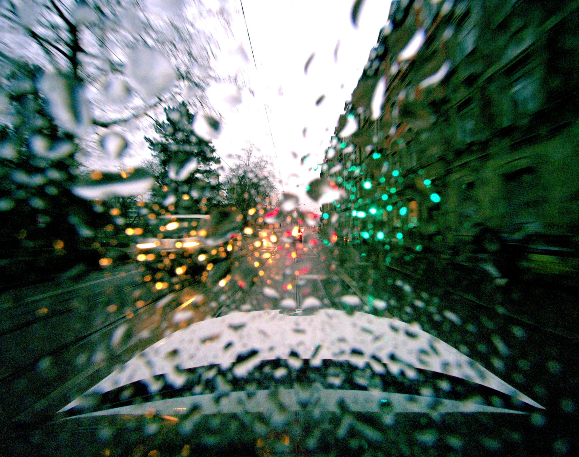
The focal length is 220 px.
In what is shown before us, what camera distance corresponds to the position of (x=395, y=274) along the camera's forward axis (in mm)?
7426

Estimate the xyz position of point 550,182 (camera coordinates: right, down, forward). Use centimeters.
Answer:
(672, -115, 568)

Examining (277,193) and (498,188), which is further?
(277,193)

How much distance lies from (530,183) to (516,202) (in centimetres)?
66

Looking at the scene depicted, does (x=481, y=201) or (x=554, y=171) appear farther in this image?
(x=481, y=201)

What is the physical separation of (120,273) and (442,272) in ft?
36.0

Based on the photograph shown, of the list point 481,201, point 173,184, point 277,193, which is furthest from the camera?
point 277,193

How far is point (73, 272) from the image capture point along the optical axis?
25.6 feet

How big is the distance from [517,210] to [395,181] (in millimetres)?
5701

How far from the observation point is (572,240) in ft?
14.9

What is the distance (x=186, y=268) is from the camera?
753 cm

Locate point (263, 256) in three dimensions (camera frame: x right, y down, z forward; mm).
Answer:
(-1663, 1653, 12183)

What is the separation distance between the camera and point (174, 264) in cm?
740

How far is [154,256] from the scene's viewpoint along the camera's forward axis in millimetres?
7283

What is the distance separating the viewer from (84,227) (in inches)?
335

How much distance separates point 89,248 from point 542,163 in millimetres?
15789

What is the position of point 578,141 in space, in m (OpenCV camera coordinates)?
(6.67, -1.98, 5.08)

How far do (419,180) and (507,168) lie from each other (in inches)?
187

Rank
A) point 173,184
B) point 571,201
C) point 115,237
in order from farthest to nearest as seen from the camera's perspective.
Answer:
1. point 173,184
2. point 115,237
3. point 571,201

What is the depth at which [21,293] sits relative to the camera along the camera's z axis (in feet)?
21.1

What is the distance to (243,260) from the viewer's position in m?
10.4

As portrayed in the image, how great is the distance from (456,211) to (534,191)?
285cm

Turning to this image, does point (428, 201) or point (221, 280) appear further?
point (428, 201)
